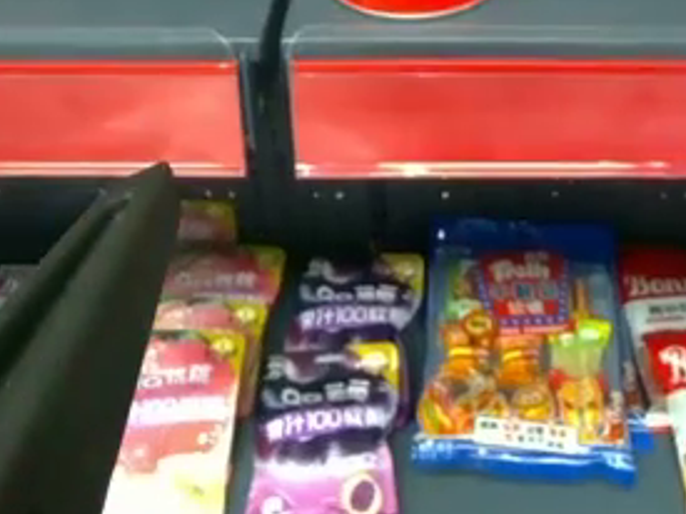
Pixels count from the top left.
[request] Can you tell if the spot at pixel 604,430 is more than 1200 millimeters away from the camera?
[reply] Nope
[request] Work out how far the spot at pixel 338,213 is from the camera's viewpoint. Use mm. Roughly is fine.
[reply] 745 millimeters
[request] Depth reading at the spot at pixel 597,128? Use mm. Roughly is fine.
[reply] 269 millimeters
